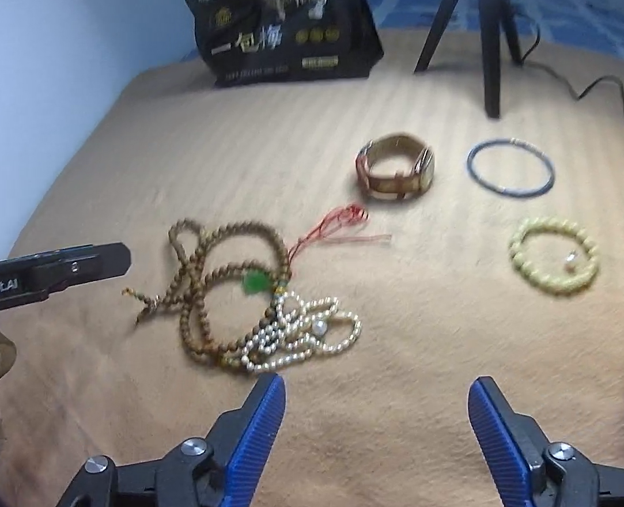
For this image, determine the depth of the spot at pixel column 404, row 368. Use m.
0.181 meters.
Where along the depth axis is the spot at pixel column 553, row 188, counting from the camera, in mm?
219 millimeters.
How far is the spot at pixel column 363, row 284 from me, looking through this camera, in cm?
21.8 centimeters.
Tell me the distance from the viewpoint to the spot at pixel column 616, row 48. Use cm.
35.1 centimeters.
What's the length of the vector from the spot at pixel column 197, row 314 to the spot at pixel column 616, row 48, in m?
0.703 meters.
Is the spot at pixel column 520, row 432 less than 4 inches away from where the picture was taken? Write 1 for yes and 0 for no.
1
